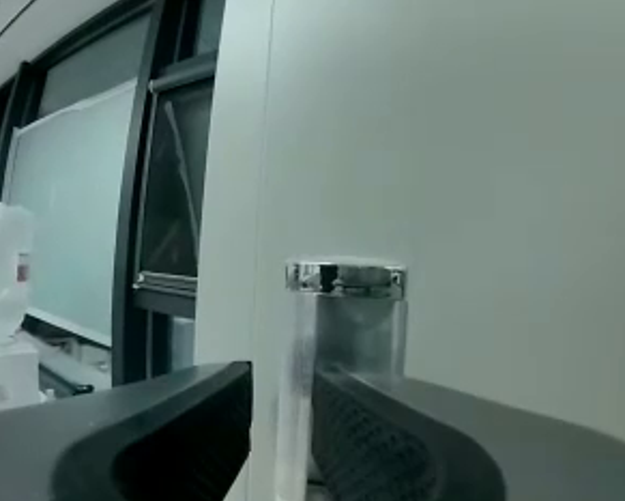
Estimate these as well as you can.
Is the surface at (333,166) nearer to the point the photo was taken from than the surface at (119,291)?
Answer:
yes
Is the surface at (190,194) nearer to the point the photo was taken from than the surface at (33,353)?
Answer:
no
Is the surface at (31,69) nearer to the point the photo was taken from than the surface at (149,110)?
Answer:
no
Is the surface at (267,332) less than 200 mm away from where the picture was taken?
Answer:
yes
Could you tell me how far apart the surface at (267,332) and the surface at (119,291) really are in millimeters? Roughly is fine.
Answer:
about 1216 mm
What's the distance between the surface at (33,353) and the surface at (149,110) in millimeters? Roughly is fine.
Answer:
about 1005 mm
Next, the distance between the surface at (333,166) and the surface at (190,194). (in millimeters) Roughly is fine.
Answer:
about 1277 mm
